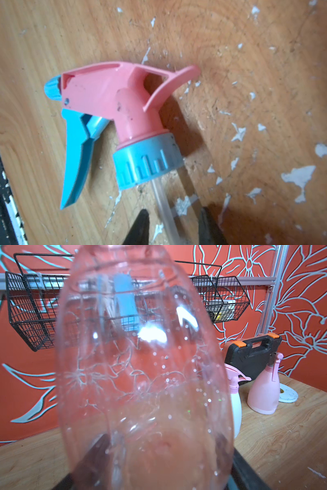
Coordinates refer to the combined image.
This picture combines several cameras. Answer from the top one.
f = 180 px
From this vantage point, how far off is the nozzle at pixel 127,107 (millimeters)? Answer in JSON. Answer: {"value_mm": 85}
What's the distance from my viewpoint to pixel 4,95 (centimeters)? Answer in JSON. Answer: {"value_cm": 14.8}
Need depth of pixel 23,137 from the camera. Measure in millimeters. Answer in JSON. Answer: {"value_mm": 144}
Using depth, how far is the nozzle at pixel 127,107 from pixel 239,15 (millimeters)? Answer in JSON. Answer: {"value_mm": 67}
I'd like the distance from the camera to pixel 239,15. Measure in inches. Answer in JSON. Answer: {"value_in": 3.3}
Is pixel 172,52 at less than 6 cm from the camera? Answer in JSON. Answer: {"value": false}
